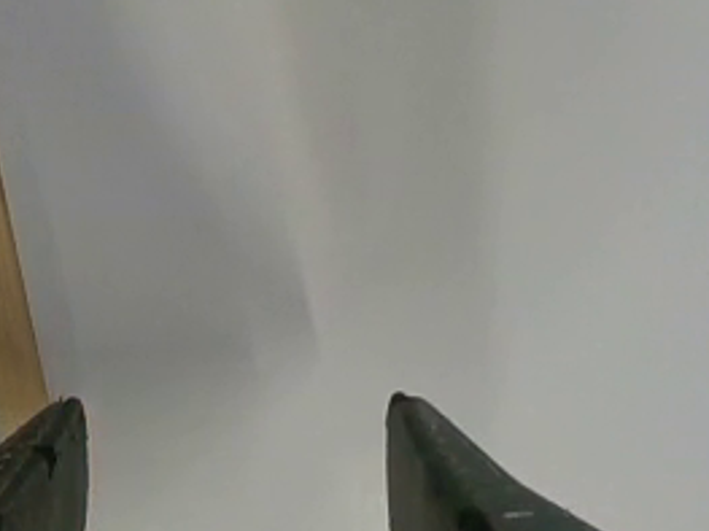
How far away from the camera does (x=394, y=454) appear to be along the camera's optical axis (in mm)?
141

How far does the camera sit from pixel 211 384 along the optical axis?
176 mm

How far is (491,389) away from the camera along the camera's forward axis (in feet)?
0.634

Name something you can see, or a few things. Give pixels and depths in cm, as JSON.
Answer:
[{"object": "white sheet", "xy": [586, 44], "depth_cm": 18.0}]

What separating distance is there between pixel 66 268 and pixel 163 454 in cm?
3.8

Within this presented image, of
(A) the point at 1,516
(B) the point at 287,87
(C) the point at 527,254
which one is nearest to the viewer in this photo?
(A) the point at 1,516

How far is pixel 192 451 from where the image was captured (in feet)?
0.587

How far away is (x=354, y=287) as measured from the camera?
0.585 ft

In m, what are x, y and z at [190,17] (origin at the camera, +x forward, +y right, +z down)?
(0.156, -0.024, -0.037)

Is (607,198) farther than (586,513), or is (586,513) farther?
(586,513)

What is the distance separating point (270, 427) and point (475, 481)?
75mm

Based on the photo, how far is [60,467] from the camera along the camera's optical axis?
121 millimetres

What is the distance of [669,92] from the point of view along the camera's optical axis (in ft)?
0.616

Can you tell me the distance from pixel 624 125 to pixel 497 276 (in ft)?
0.110

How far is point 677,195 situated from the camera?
194mm

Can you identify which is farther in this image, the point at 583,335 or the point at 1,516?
the point at 583,335

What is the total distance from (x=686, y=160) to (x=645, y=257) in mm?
18

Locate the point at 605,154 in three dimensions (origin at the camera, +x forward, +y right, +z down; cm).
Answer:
(18.7, 4.2, -1.9)
